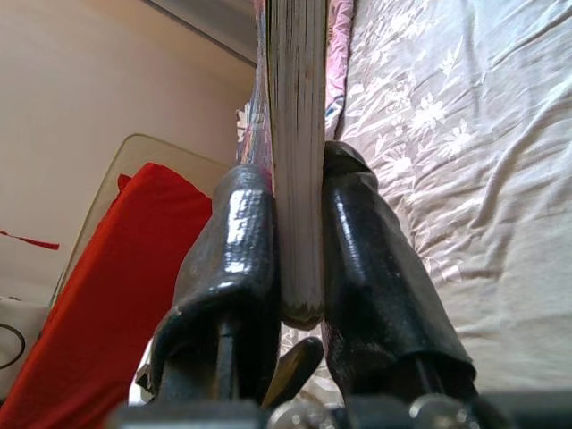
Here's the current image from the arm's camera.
depth at the spot at pixel (360, 79)	88.4 cm
the spot at pixel (480, 52) distance from viewpoint	56.4 cm
camera range to the spot at pixel (528, 94)	46.0 cm
